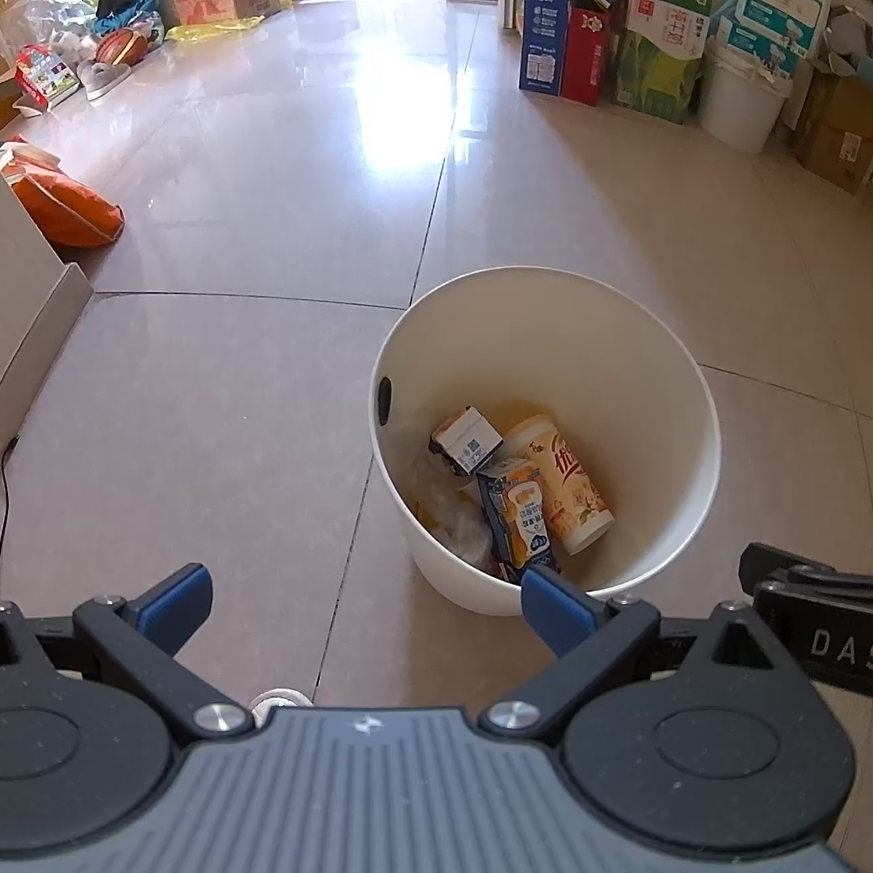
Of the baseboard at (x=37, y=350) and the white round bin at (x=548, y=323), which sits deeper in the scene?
the baseboard
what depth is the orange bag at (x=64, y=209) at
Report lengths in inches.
26.4 inches
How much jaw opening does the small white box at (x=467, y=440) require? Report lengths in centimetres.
4.7 centimetres
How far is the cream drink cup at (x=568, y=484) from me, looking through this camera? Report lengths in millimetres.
425 millimetres
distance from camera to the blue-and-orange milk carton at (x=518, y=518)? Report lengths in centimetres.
40.9 centimetres
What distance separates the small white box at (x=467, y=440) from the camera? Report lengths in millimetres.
401 millimetres
